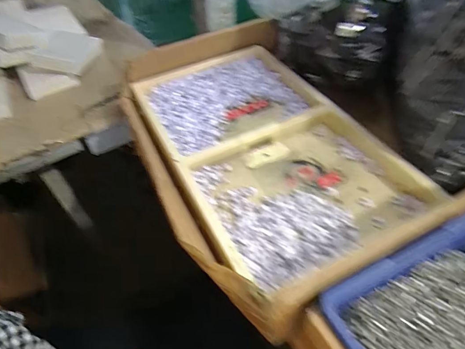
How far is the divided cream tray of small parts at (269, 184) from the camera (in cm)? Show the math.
Edge pixels: (240, 49), (346, 253)
Real size ≈ 25.3 cm
Size in pixels = √((346 − 240)² + (253 − 49)²) = 230 px
Focal length ≈ 310 px
Depth = focal length × real size ÷ size in pixels = 310 × 25.3 ÷ 230 = 34.1 cm
